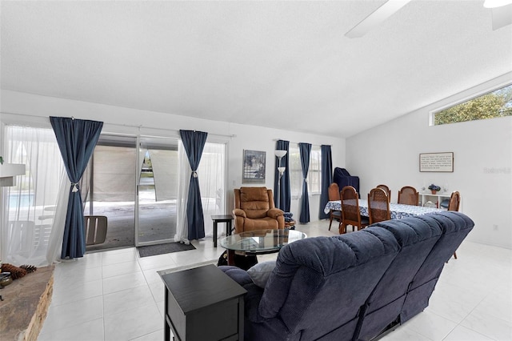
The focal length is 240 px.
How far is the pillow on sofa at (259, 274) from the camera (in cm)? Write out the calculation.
Edges: (274, 260), (260, 288)
Physical size ~ 18.2 cm
Apparent size = sqrt((274 - 260)**2 + (288 - 260)**2) = 31 px
Distance from the camera = focal length * physical size / apparent size = 240 * 18.2 / 31 = 140.9 cm
